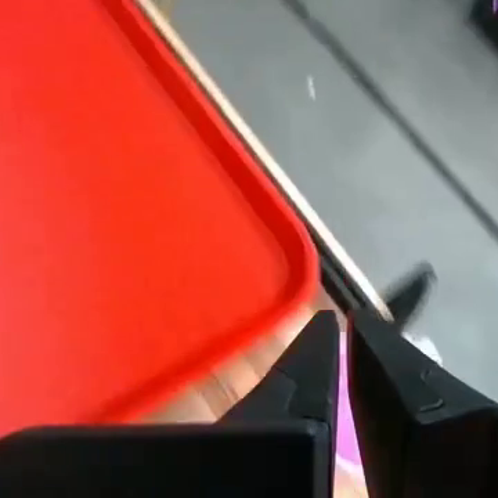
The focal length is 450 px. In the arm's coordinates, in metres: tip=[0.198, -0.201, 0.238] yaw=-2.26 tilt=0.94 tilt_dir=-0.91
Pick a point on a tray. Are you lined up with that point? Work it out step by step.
Tray: pixel (80, 255)
Spot straight below the gripper: (204, 454)
Offset right in the image ≈ -0.114 m
Offset up in the image ≈ 0.140 m
Image right, in the arm's axes = (cos(yaw), sin(yaw)) = (cos(-2.26), sin(-2.26)) = (-0.636, -0.772)
Image up, in the arm's axes = (-sin(yaw), cos(yaw)) = (0.772, -0.636)
Move = offset right · image right + offset up · image up = -0.114 · (-0.636, -0.772) + 0.140 · (0.772, -0.636) = (0.181, -0.001) m
Goal = tip + move = (0.198, -0.201) + (0.181, -0.001) = (0.379, -0.202) m
Distance to move = √(0.181² + (-0.001)²) = 0.181 m
Lined up (within 0.02 m)? 0.181 ≥ 0.02, so no
